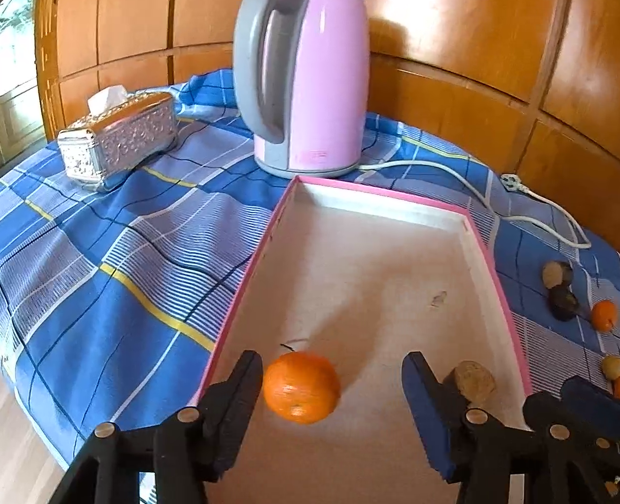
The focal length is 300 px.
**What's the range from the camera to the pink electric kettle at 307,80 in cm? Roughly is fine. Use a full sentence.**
Seen from the camera, the pink electric kettle at 307,80 lies at a depth of 28 cm.

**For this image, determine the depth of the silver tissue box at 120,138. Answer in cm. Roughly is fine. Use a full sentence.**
In camera coordinates, the silver tissue box at 120,138 has a depth of 32 cm.

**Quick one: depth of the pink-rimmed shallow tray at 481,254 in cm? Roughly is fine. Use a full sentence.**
The photo places the pink-rimmed shallow tray at 481,254 at a depth of 24 cm.

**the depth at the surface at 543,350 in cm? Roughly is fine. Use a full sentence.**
Relative to the camera, the surface at 543,350 sits at a depth of 20 cm.

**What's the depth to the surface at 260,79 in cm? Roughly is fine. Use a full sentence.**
The camera's distance to the surface at 260,79 comes out to 24 cm.

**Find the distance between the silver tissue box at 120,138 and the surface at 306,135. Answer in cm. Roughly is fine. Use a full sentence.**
The silver tissue box at 120,138 and the surface at 306,135 are 25 cm apart.

